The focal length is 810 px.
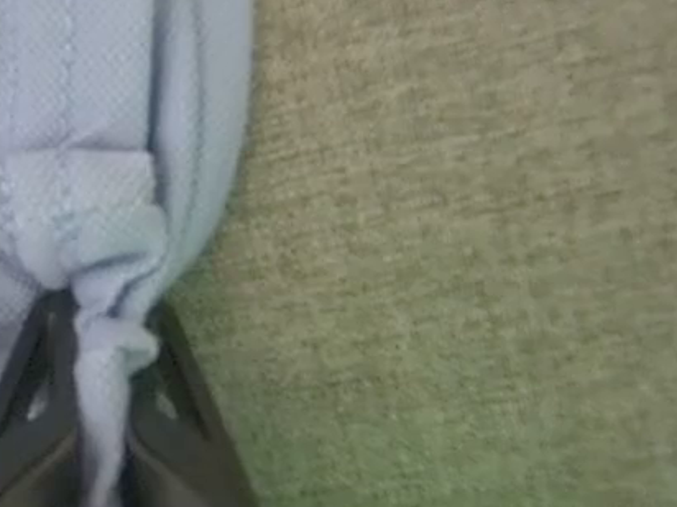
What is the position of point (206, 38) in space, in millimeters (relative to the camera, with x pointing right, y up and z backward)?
(-15, 25, -91)

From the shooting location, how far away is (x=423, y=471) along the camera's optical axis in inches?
4.05

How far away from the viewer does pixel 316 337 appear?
9.9cm

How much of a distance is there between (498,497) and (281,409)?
27 millimetres

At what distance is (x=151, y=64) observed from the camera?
8.8cm

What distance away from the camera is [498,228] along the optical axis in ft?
0.332

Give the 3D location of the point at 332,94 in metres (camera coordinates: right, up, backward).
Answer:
(-0.001, 0.019, -0.097)

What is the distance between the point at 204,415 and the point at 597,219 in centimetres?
5.1

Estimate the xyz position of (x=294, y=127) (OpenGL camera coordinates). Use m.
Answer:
(-0.005, 0.015, -0.097)

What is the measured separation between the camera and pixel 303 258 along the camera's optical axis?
0.323 feet

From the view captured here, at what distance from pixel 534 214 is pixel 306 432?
3.6 cm

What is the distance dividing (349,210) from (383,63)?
0.058 feet

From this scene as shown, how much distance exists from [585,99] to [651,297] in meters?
0.024

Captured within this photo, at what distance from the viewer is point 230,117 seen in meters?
0.094

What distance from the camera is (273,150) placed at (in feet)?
0.319

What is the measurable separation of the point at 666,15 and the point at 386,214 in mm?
38

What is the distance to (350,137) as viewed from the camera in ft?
0.322

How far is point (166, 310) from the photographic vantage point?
9.0cm
